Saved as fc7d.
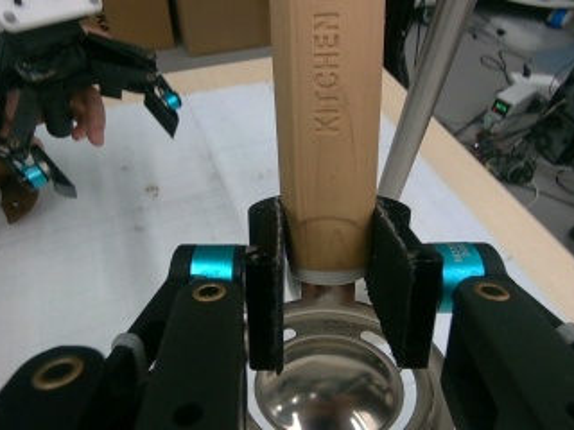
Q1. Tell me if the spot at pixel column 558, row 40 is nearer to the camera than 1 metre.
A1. No.

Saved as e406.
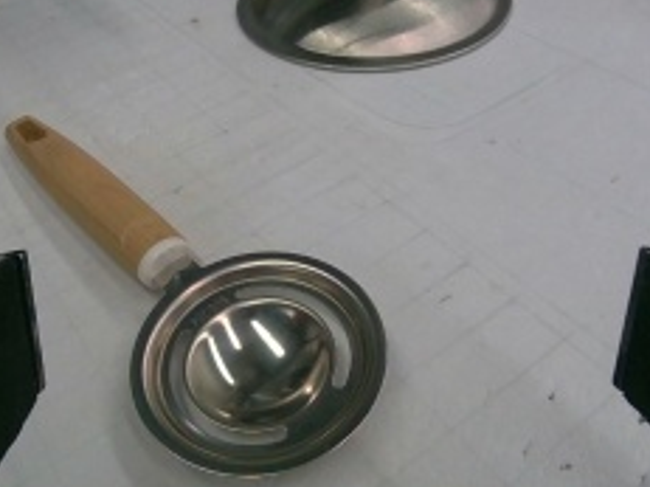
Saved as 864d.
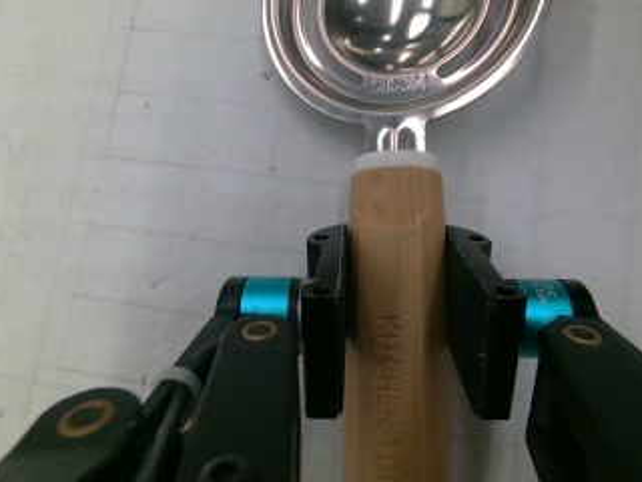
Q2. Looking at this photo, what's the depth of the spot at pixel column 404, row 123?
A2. Around 0.10 metres.

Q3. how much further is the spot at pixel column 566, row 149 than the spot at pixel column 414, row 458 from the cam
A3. Around 0.03 metres.

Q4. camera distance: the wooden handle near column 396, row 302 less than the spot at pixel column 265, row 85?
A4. Yes.

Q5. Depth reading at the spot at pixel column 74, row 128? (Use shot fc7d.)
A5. Around 0.35 metres.

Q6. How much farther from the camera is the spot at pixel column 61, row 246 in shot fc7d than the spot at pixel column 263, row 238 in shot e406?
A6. 0.17 metres.

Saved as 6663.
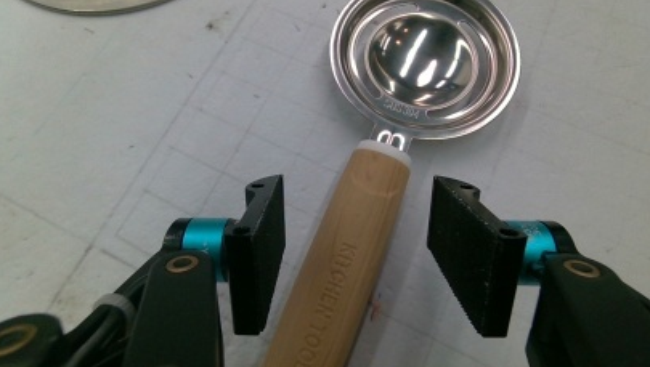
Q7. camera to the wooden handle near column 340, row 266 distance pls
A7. Around 0.10 metres.

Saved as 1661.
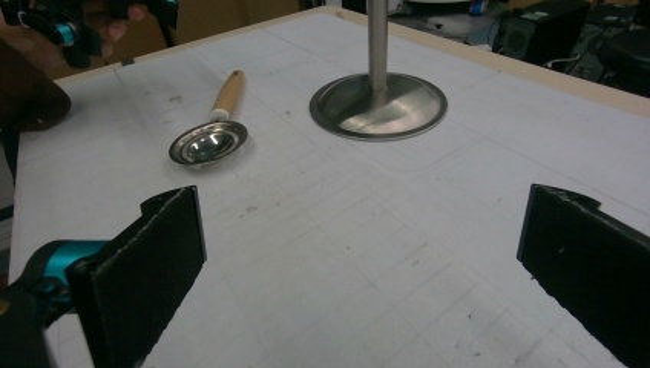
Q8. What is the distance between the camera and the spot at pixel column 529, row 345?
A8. Around 0.16 metres.

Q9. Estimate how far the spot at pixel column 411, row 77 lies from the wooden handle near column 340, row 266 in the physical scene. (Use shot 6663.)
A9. Around 0.08 metres.

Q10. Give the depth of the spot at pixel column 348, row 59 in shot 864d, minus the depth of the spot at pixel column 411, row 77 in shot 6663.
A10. -0.03 metres.

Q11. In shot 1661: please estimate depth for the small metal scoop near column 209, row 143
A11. Around 0.32 metres.

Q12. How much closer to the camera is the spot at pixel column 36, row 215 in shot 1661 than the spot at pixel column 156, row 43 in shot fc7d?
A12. 1.55 metres.

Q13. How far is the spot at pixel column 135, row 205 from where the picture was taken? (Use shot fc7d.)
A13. Around 0.43 metres.

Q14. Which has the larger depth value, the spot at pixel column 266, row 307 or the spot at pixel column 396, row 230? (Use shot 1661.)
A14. The spot at pixel column 396, row 230.

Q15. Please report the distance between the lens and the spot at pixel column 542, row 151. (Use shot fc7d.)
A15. Around 1.51 metres.

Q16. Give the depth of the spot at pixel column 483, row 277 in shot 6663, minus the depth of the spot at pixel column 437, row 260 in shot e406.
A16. -0.14 metres.

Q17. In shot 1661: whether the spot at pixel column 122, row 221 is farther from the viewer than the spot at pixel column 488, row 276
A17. Yes.

